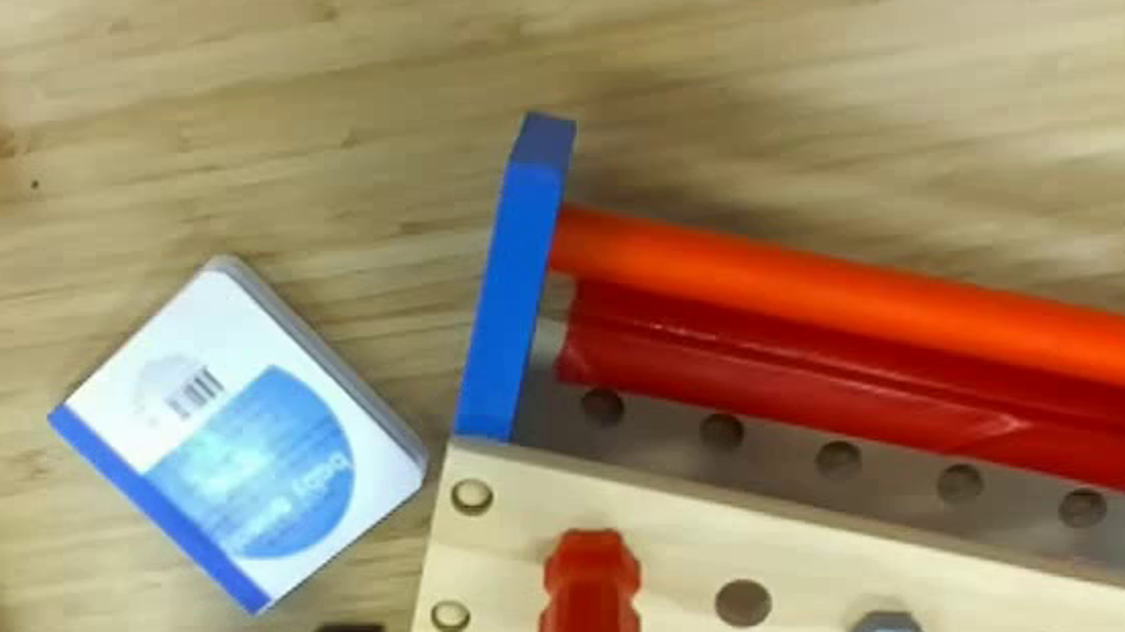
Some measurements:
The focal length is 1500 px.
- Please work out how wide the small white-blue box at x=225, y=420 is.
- about 9.8 cm
